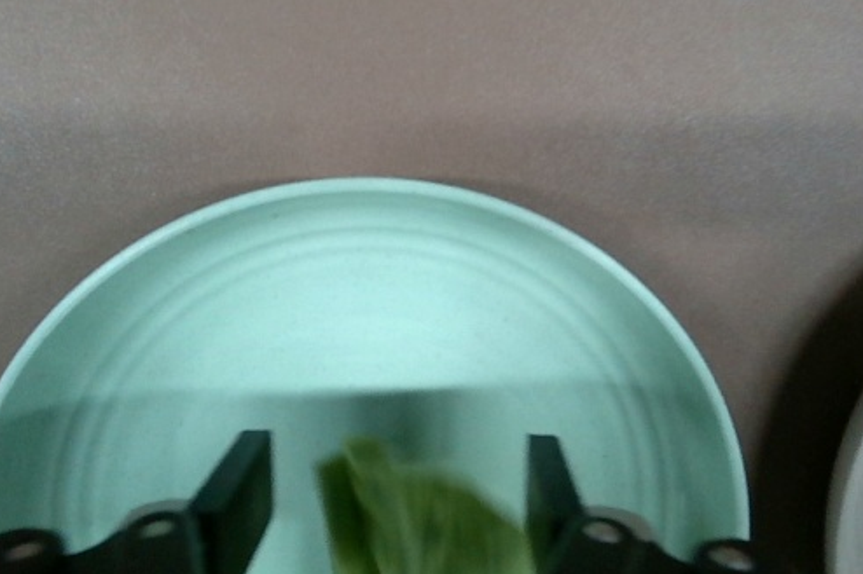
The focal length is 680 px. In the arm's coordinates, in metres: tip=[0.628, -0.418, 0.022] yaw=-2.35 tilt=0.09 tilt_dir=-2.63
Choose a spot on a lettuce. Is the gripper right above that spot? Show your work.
Lettuce: at (421, 545)
Where the gripper would land: (397, 483)
Error right in the picture ~ 0.005 m
Error up in the picture ~ -0.013 m
Picture right, in the arm's axes = (cos(yaw), sin(yaw)) = (cos(-2.35), sin(-2.35)) = (-0.703, -0.711)
Picture up, in the arm's axes = (-sin(yaw), cos(yaw)) = (0.711, -0.703)
Move = error right * picture right + error up * picture up = 0.005 * (-0.703, -0.711) + (-0.013) * (0.711, -0.703) = (-0.013, 0.006) m
Goal = tip + move = (0.628, -0.418) + (-0.013, 0.006) = (0.615, -0.412) m
Distance to move = sqrt((-0.013)**2 + 0.006**2) = 0.014 m
Lined up (within 0.02 m)? 0.014 < 0.02, so yes
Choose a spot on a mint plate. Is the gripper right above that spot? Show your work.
Mint plate: at (348, 267)
Where the gripper would land: (397, 483)
Error right in the picture ~ -0.011 m
Error up in the picture ~ 0.051 m
Picture right, in the arm's axes = (cos(yaw), sin(yaw)) = (cos(-2.35), sin(-2.35)) = (-0.703, -0.711)
Picture up, in the arm's axes = (-sin(yaw), cos(yaw)) = (0.711, -0.703)
Move = error right * picture right + error up * picture up = -0.011 * (-0.703, -0.711) + 0.051 * (0.711, -0.703) = (0.044, -0.028) m
Goal = tip + move = (0.628, -0.418) + (0.044, -0.028) = (0.672, -0.446) m
Distance to move = sqrt(0.044**2 + (-0.028)**2) = 0.052 m
Lined up (within 0.02 m)? 0.052 >= 0.02, so no
